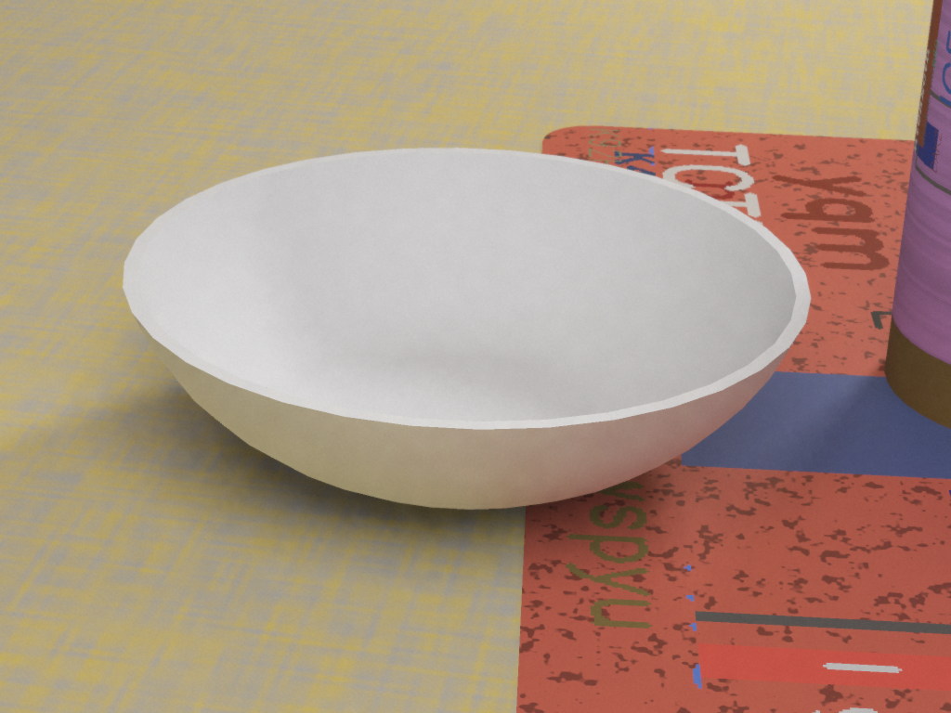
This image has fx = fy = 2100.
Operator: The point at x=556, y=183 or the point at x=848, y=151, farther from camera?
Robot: The point at x=848, y=151, it's more distant.
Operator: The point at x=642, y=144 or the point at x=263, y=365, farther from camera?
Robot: The point at x=642, y=144, it's more distant.
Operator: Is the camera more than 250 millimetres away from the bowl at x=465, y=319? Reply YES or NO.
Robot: YES.
